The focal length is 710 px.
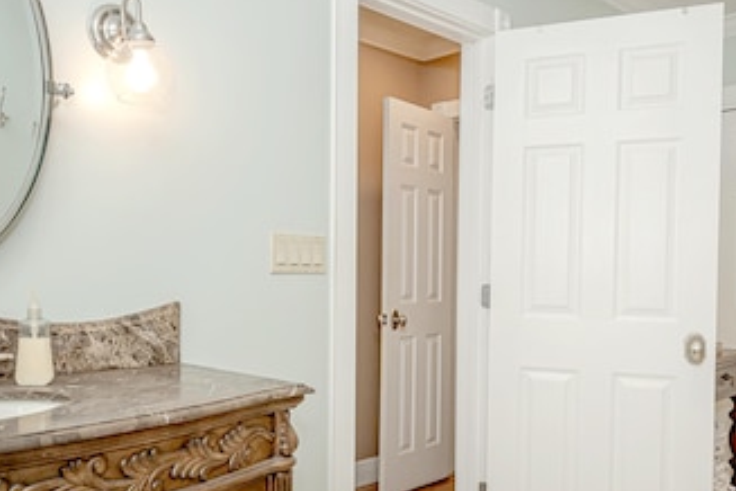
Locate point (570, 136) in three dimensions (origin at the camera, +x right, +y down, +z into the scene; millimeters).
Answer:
(727, -392, 2712)

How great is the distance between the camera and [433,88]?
4.70 metres

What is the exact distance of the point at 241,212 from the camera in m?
1.99

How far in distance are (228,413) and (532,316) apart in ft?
5.49

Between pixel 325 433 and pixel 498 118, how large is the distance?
1391 millimetres

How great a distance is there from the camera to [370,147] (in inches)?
166

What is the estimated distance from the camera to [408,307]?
3959 mm

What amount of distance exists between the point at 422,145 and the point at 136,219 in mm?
2563

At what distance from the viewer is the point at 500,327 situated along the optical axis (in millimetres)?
2776

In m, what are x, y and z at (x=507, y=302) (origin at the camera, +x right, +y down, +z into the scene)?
(0.52, 0.22, 2.77)

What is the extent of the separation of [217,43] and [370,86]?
2.41 meters

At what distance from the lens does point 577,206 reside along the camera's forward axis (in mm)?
2698

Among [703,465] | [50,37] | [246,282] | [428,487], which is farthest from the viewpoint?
[428,487]

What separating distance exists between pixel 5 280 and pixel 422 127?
292 cm

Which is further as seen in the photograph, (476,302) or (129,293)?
(476,302)

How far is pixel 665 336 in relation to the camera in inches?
101

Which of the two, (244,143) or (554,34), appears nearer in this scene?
(244,143)

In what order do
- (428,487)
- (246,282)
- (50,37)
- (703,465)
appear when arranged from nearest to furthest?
(50,37) → (246,282) → (703,465) → (428,487)

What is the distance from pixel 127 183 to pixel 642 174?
1798 millimetres

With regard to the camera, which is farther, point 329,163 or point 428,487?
point 428,487

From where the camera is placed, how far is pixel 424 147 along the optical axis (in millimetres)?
4117

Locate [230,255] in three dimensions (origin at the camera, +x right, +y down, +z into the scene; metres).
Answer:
(-0.39, 0.03, 1.96)

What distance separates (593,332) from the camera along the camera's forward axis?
2.65 m
